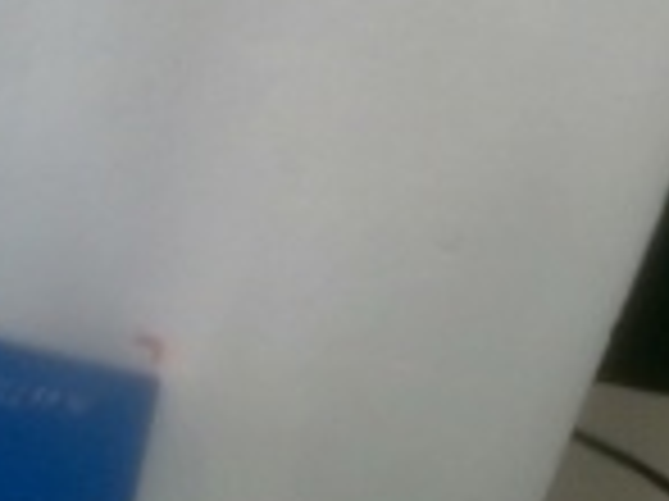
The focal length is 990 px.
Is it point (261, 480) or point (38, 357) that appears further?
point (261, 480)

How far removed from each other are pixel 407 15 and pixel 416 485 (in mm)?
160

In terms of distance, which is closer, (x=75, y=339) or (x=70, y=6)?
(x=70, y=6)

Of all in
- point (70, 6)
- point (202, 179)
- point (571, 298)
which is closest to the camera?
point (70, 6)

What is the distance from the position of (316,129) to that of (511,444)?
12.9 centimetres

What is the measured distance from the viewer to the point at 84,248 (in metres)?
0.308

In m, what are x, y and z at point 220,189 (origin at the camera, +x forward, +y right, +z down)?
(0.305, -0.036, -0.019)

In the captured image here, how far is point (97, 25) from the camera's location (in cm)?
28.5

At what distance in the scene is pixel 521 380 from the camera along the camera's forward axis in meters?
0.336

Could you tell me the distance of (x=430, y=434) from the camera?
0.341m

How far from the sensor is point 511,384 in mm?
337

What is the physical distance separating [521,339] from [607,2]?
10.9 cm

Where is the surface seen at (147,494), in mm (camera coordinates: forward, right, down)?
(340, -65, 85)

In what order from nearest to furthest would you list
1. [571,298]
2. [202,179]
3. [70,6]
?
[70,6] → [202,179] → [571,298]

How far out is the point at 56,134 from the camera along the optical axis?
0.295 meters

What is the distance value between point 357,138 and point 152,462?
131 mm

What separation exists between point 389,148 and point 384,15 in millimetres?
40

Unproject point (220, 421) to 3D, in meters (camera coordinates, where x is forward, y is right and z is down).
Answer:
(0.332, -0.039, 0.058)

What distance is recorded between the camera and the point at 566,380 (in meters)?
0.338

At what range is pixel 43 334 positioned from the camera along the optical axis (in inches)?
12.46

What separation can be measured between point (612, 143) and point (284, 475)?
15.3 cm

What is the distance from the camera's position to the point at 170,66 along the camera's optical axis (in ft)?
0.955

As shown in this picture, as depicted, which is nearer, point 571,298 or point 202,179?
point 202,179
